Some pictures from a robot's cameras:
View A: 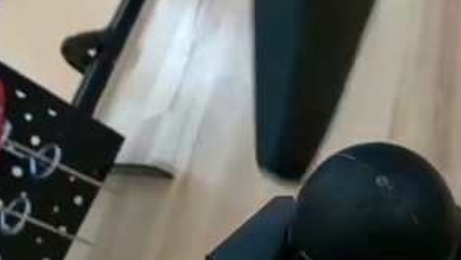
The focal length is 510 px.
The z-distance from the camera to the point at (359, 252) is 74 mm.
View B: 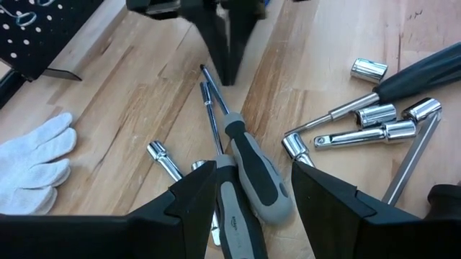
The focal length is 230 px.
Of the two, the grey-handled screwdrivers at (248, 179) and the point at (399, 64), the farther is the point at (399, 64).
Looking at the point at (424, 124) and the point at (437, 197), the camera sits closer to the point at (437, 197).
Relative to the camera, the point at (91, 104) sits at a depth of 315 mm.
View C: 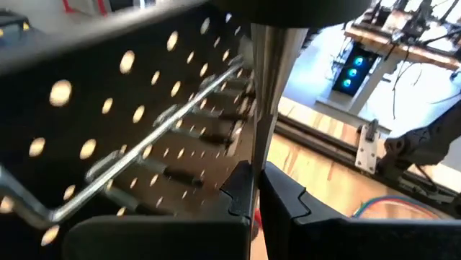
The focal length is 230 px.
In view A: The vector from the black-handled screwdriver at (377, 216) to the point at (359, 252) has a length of 6 mm.
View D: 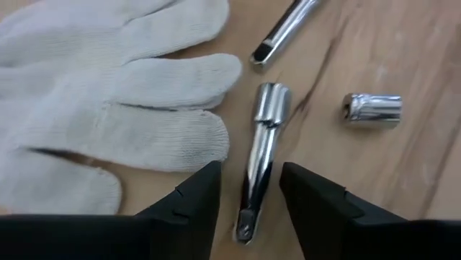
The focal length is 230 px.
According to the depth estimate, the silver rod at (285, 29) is 110 mm from the camera.
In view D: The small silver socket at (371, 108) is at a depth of 95 mm.
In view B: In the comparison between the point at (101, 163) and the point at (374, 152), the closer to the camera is the point at (374, 152).
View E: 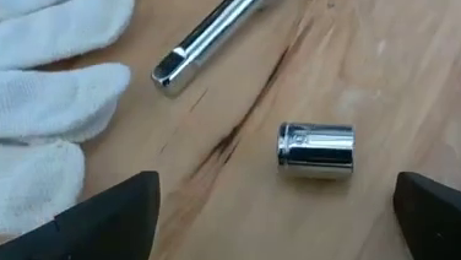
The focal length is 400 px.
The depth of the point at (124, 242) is 84 mm.
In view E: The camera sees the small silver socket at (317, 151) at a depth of 110 mm.
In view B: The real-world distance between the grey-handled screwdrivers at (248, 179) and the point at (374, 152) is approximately 103 mm.
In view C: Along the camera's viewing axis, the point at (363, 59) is 2417 mm out.
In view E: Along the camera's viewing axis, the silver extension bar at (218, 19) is 145 mm out.
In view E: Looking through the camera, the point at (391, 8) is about 149 mm away.
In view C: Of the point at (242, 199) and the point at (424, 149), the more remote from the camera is the point at (424, 149).
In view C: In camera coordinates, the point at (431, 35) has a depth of 1812 mm.
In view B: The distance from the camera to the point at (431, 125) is 170 mm.
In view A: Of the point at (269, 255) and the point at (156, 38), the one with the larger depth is the point at (156, 38).
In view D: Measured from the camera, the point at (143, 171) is 102 mm away.
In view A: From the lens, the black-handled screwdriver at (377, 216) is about 74 mm away.
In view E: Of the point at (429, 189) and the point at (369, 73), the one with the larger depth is the point at (369, 73).
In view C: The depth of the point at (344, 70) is 2629 mm.
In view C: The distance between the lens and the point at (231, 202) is 67 mm.
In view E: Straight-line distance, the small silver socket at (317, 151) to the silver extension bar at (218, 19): 65 mm.
